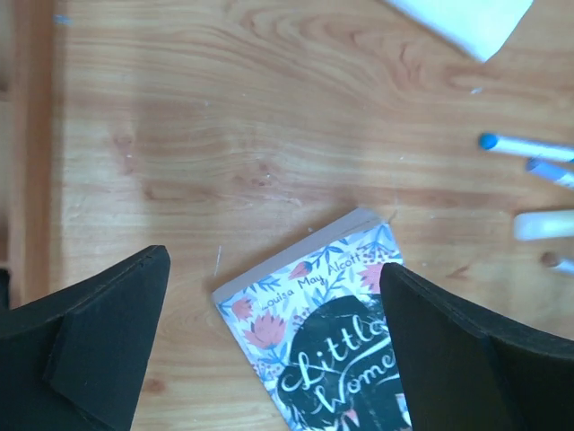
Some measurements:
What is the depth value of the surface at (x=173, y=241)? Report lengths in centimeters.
26.2
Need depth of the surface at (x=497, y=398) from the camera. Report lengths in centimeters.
7.1
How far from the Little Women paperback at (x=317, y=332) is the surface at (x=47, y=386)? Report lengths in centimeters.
22.5
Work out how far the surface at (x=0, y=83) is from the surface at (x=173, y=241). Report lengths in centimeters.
13.6
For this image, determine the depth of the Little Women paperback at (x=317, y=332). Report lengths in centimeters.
27.9
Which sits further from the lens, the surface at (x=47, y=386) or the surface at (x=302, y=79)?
surface at (x=302, y=79)
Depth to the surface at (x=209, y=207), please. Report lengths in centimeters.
26.4
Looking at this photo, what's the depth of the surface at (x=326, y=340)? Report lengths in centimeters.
28.2
